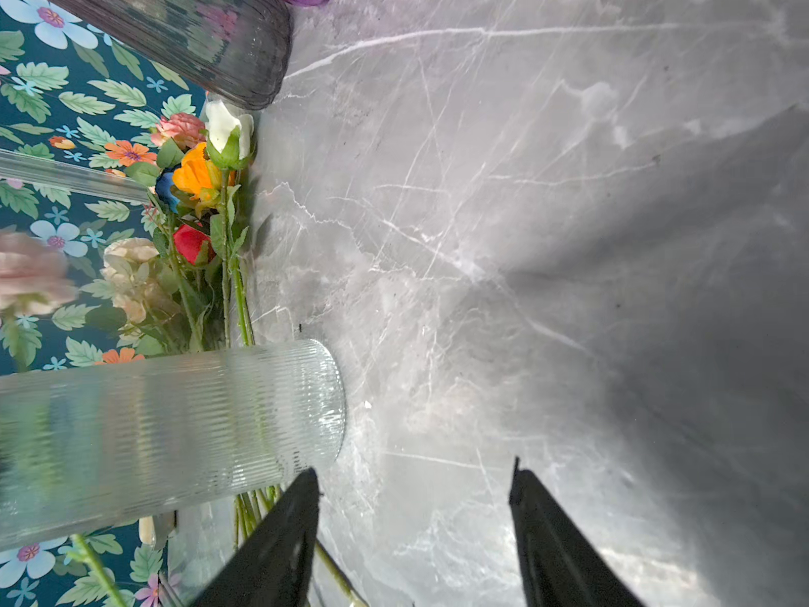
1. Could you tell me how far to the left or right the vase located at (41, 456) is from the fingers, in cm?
15.7 left
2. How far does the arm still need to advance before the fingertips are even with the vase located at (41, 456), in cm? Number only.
4.0
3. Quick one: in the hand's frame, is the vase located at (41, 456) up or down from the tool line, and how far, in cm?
3.6 down
